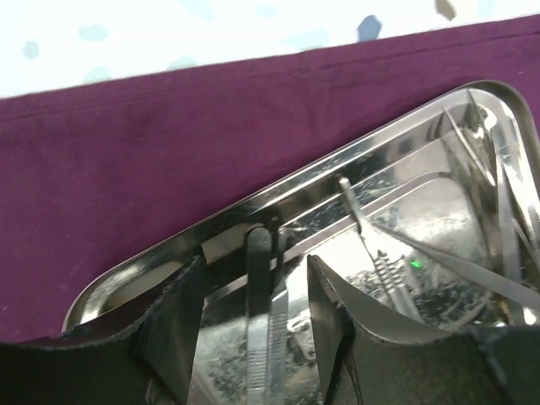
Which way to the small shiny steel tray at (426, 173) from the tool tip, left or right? Right.
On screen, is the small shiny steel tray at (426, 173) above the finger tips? Yes.
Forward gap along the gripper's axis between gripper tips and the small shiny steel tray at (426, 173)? Approx. 4.2 cm.
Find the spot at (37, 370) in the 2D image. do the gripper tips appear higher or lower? Higher.
